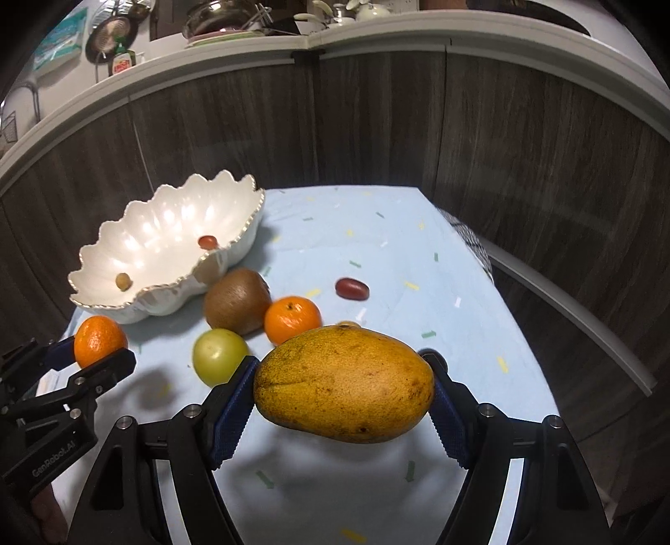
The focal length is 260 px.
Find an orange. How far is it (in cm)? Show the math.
Location: (289, 317)
Edges: (264, 328), (316, 306)
Apparent size = √((316 − 264)² + (328 − 306)²) = 56 px
Real size ≈ 4.5 cm
Depth = focal length × real size / apparent size = 260 × 4.5 / 56 = 20.9 cm
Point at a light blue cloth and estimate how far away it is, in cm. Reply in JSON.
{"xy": [385, 237], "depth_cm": 32.0}
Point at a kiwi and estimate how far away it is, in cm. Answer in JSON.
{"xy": [238, 301], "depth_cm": 19.7}
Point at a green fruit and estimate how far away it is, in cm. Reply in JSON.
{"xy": [220, 351], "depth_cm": 16.5}
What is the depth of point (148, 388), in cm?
17.6
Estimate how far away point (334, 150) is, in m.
0.60
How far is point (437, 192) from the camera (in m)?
0.43
